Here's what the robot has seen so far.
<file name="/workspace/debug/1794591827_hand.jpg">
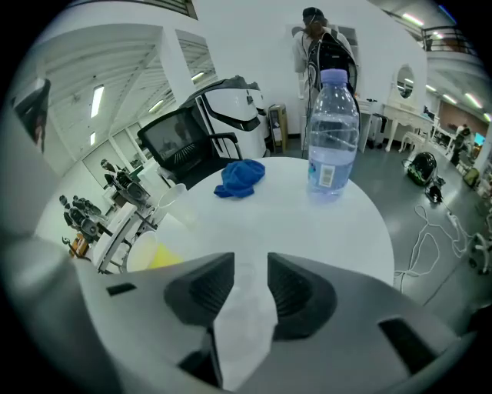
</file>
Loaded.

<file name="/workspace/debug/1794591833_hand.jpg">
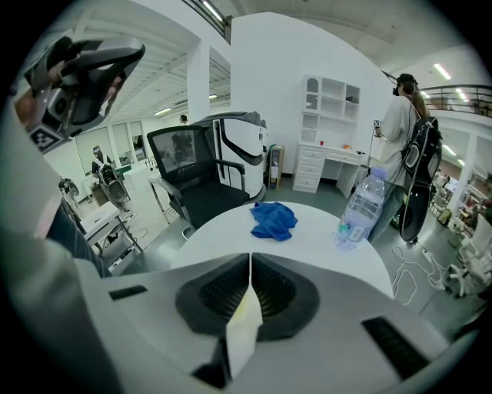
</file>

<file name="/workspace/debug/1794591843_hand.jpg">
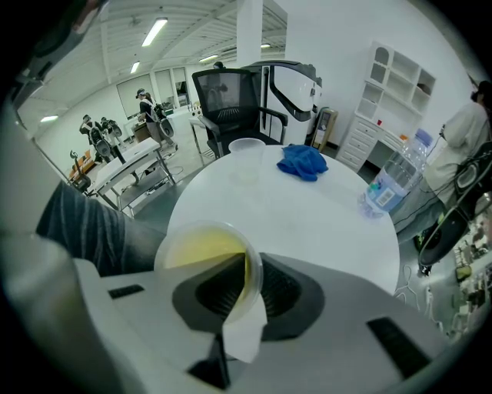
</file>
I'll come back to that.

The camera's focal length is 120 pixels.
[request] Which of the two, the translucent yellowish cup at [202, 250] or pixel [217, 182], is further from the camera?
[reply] pixel [217, 182]
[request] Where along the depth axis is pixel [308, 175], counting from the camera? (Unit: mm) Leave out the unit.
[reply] 240
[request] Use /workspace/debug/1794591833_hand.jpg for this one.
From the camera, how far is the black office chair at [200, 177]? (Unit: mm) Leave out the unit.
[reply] 966
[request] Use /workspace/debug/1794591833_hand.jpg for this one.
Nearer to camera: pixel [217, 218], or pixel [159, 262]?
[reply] pixel [217, 218]
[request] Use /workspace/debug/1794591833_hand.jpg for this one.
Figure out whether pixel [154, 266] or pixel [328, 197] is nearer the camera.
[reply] pixel [154, 266]
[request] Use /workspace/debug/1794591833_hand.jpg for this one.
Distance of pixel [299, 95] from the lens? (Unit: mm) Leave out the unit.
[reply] 1519
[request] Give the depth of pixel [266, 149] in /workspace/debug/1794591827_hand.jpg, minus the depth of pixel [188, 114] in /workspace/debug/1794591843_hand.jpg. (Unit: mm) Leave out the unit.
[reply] -1271
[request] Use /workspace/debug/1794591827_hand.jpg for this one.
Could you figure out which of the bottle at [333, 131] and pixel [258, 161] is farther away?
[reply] pixel [258, 161]
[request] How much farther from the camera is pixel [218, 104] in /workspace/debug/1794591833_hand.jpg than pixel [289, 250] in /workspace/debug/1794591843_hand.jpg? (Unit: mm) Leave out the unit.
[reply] 3600
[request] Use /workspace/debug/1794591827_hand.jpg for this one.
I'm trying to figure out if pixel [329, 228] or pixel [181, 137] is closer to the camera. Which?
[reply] pixel [329, 228]
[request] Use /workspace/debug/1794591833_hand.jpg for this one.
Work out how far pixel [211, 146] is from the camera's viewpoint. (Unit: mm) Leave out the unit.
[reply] 1002
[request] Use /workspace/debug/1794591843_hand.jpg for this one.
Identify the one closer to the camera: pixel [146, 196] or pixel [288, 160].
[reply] pixel [288, 160]
